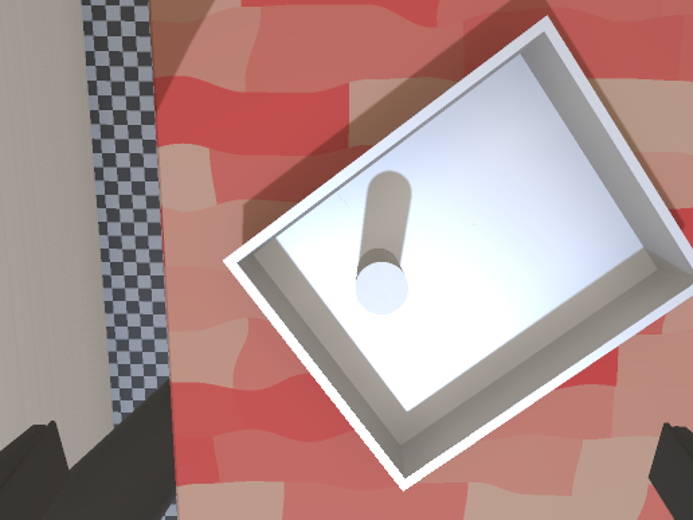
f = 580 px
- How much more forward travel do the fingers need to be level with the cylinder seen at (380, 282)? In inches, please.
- around 6.8 in
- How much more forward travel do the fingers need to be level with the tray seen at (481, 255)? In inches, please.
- around 9.7 in
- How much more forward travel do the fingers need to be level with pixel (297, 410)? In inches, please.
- around 8.8 in
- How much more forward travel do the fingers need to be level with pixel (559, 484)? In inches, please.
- around 8.3 in
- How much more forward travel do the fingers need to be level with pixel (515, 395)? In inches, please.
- around 7.6 in
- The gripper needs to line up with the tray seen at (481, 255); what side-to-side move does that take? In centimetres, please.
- right 7.0 cm
